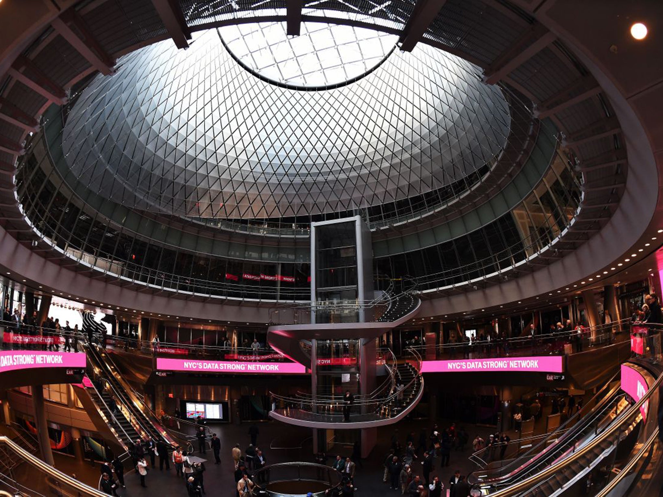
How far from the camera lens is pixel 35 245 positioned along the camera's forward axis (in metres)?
29.2

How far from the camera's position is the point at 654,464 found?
7.13 metres

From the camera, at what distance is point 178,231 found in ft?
157

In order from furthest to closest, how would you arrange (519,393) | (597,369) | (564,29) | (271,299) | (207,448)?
(271,299) > (519,393) > (207,448) > (597,369) > (564,29)

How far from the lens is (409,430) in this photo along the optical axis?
1713 inches

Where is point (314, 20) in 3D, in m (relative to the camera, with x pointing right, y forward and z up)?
(-0.45, 12.95, 6.10)

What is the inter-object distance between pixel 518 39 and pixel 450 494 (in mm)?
16295

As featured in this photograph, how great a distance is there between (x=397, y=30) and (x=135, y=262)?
125 feet

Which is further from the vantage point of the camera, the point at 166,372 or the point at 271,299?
the point at 271,299

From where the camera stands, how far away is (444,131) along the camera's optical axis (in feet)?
130

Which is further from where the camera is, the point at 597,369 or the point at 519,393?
the point at 519,393

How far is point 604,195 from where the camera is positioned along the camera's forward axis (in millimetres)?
20062

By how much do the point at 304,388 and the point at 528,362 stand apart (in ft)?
86.7

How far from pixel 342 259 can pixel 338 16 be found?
27.5 m

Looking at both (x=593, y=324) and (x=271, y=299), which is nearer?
(x=593, y=324)

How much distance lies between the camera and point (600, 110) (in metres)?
13.8

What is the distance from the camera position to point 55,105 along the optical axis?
85.1 feet

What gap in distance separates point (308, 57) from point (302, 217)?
1774cm

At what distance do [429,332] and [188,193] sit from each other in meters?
28.6

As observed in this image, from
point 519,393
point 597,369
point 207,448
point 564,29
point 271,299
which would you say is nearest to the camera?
point 564,29

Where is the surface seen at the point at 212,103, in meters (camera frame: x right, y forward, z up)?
(-10.27, 41.62, 12.53)

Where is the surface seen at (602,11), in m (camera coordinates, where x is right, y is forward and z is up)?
(5.05, 9.00, 4.41)

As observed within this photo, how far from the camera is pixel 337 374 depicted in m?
36.0
